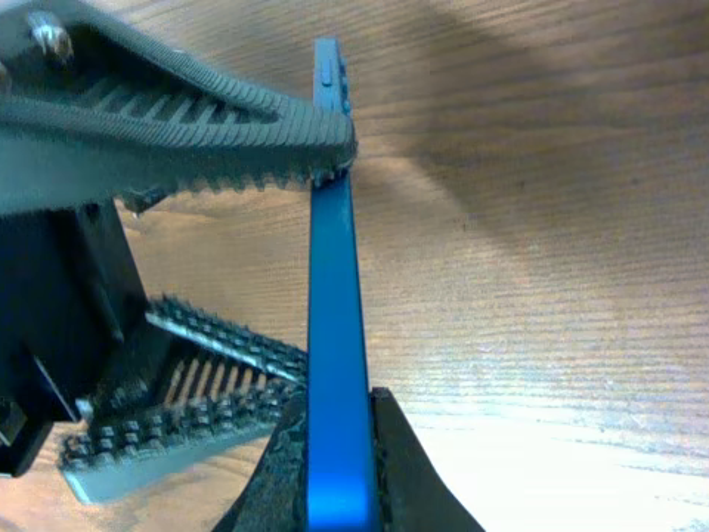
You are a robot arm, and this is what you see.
> Work out how far the point at (244,70) is from the camera's viewpoint.
The camera is 35.9 centimeters from the point at (244,70).
> Given 50 centimeters, is the point at (569,497) nearer the camera than that?
yes
> Estimate how far from the lens the point at (30,433) is.
It's 12.8 centimeters away.
> Please tell me whether the point at (356,328) or the point at (251,389) is farther from the camera.
The more distant is the point at (251,389).
> how far is the point at (569,497) from the point at (30,433) in real life
Straight line: 23.3 centimeters.
> What is the direct line distance between the point at (641,144) and the point at (356,328)?
Best guess: 23.4 centimeters.
